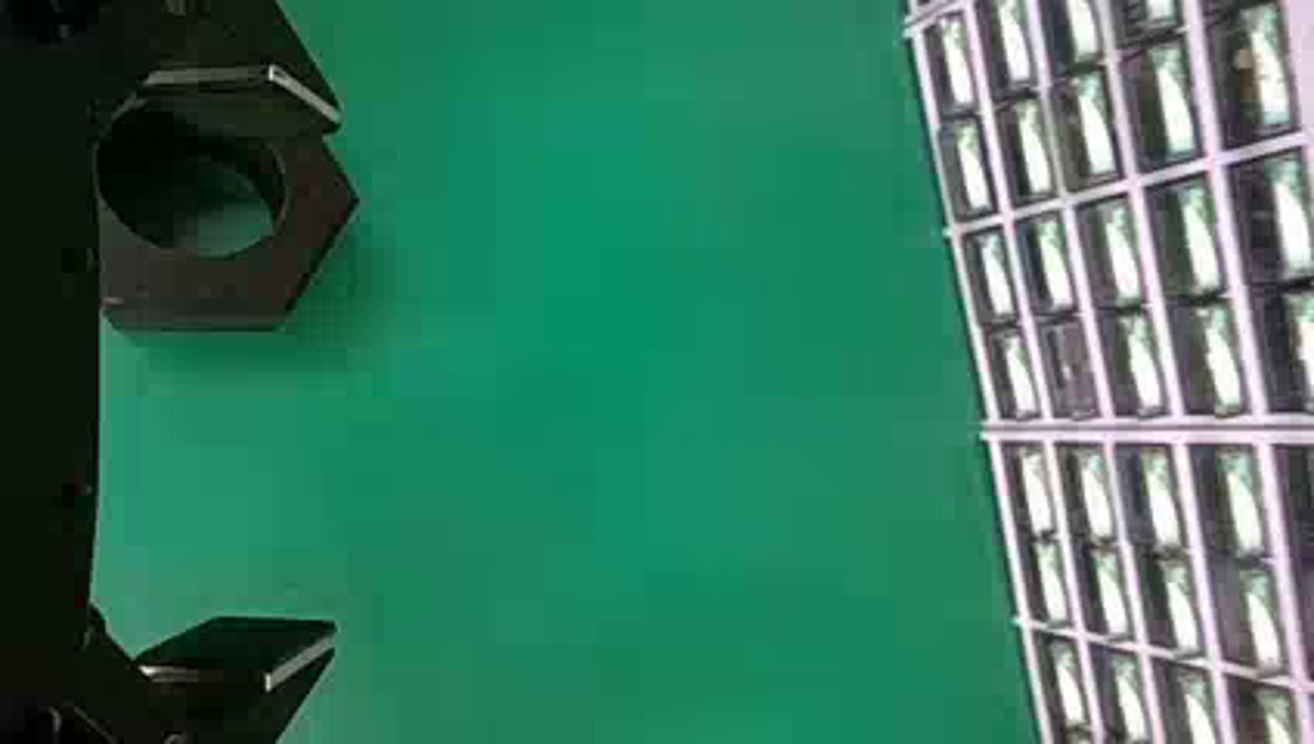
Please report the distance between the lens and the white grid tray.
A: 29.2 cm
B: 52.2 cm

B: 52.2 cm

